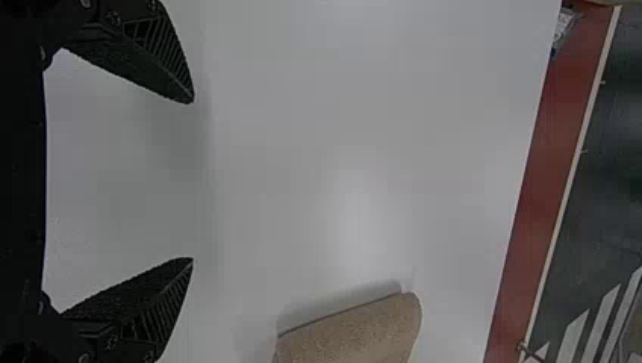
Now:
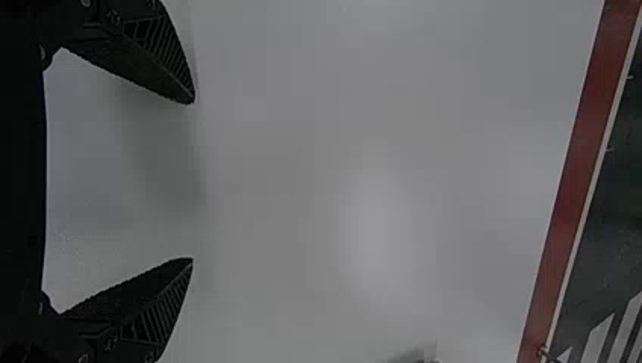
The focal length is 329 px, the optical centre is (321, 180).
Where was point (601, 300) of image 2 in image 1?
[577, 295]
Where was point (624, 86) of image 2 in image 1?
[597, 91]
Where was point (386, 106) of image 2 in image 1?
[354, 105]
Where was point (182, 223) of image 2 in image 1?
[164, 209]
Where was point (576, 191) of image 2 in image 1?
[553, 190]
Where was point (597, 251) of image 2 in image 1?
[573, 249]
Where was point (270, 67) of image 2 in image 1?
[245, 69]
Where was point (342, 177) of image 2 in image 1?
[314, 170]
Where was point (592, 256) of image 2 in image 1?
[569, 253]
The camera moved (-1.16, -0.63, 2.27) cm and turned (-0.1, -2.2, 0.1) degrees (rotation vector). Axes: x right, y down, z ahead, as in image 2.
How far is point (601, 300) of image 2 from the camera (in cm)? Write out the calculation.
Match in image 1: (577, 295)
Lens distortion: small
Corrected for the turn = (577, 295) rotated by (0.1, 2.2, -0.1) degrees = (598, 298)
Disparity in x = 598 - 601 = -3 px, too small to triangulate
Estimated depth ≈ 330.4 cm
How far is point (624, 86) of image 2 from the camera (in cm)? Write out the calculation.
Match in image 1: (597, 91)
Lens distortion: small
Corrected for the turn = (597, 91) rotated by (0.1, 2.2, -0.1) degrees = (619, 87)
Disparity in x = 619 - 624 = -5 px, too small to triangulate
Estimated depth ≈ 228.5 cm
